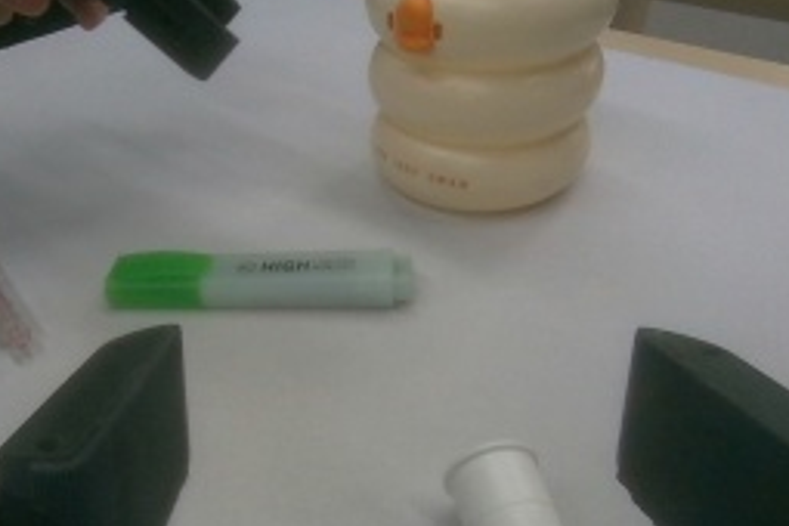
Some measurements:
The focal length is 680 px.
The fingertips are 9.2 cm off the table.
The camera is 17.2 cm above the table.
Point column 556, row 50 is 7.4 cm above the table.
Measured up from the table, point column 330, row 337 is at 0.0 cm.
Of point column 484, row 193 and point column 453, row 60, point column 453, row 60 is higher.
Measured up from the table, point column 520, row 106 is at 5.4 cm.
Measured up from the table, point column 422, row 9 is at 9.1 cm.
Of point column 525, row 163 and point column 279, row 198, point column 279, row 198 is lower.
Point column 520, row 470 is 2.6 cm above the table.
